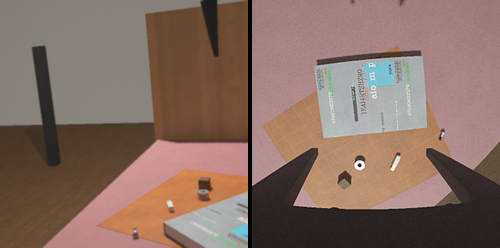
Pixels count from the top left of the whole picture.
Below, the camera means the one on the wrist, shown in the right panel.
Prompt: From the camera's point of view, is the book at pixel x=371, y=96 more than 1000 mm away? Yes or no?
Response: No.

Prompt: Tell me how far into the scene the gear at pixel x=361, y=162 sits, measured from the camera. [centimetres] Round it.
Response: 48 cm.

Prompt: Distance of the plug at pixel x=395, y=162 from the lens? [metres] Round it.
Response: 0.49 m.

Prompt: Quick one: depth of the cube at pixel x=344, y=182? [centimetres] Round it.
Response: 48 cm.

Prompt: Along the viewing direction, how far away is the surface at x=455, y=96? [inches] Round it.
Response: 19 in.

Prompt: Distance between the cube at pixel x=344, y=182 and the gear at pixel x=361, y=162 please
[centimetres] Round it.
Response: 7 cm.

